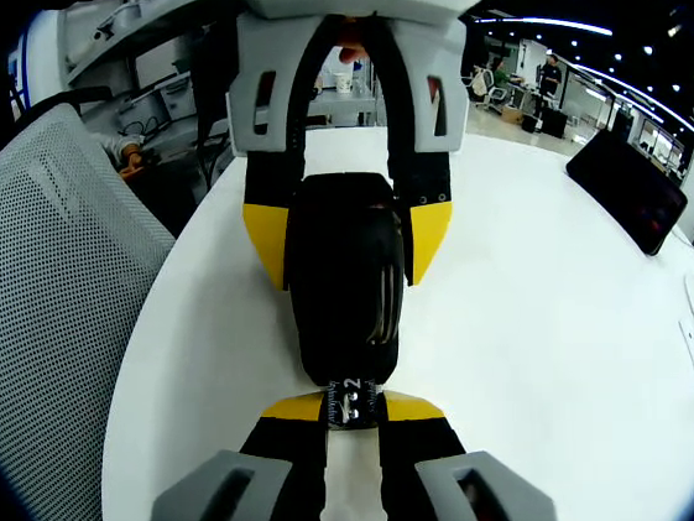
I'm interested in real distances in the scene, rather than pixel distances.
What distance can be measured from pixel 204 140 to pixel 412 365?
103.1cm

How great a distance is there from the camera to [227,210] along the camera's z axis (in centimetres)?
24.7

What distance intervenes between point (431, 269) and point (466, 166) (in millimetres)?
204

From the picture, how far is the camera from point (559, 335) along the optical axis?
134 millimetres

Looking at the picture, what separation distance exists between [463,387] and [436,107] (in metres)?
0.14

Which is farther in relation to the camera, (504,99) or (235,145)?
(504,99)

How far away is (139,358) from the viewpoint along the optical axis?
132 mm

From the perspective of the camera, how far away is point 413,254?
122 mm

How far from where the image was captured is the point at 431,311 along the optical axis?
15.7 centimetres

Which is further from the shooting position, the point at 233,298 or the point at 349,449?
the point at 233,298

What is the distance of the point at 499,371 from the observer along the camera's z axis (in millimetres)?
124

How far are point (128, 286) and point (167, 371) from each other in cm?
10.6

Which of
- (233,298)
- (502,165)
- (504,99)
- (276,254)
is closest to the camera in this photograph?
(276,254)

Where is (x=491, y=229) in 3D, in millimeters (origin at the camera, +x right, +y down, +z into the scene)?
(132, -29, 214)

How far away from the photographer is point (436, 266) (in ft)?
0.60

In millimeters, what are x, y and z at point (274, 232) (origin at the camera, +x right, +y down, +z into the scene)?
(-32, -13, 112)

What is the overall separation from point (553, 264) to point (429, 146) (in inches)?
7.05

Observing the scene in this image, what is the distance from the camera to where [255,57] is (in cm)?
7.6

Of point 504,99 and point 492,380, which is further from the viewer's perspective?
point 504,99

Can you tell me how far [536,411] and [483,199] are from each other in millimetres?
213

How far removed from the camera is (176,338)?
0.476ft

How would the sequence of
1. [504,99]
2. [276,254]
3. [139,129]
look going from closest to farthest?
[276,254]
[139,129]
[504,99]

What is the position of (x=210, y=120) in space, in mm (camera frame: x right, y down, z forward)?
(-511, -535, 798)
